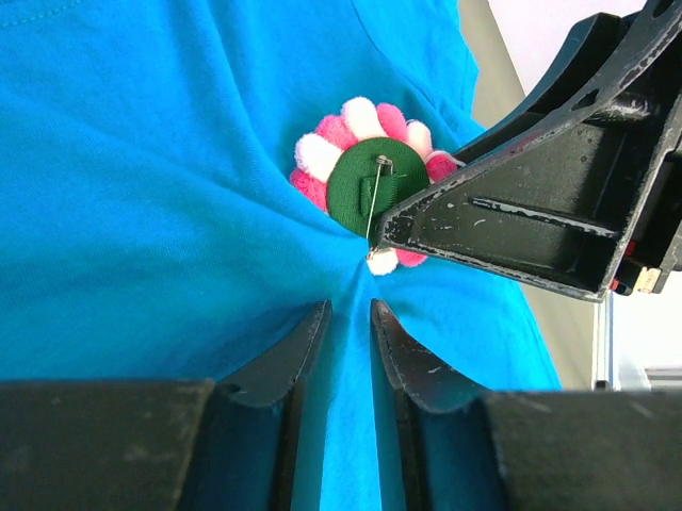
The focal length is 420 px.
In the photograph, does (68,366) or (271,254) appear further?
(271,254)

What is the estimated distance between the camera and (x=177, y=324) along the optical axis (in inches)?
4.58

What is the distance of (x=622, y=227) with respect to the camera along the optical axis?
0.133 meters

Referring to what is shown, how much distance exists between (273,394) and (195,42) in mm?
122

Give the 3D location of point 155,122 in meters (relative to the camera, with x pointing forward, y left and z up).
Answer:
(0.121, 0.056, 0.039)

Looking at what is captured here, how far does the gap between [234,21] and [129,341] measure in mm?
117

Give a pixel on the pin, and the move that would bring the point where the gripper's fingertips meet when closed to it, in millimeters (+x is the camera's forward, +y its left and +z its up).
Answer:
(373, 207), offset (5, -9, 37)

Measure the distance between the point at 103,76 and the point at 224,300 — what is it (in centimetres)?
7.1

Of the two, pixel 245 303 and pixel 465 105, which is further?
pixel 465 105

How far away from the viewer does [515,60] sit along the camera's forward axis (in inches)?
17.21

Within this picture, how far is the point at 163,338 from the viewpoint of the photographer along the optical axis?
0.370ft

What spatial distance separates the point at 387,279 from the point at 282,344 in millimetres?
100

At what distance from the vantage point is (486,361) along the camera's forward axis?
0.854ft

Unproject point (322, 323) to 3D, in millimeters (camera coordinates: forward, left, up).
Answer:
(119, 7, -19)

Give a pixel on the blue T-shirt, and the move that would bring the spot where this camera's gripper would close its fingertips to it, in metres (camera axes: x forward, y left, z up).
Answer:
(161, 213), offset (-0.033, 0.053, 0.031)

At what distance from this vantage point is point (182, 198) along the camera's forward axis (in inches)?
4.77

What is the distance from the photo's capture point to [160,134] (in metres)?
0.122

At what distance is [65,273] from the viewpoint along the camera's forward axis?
0.319ft

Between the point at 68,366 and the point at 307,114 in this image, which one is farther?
the point at 307,114
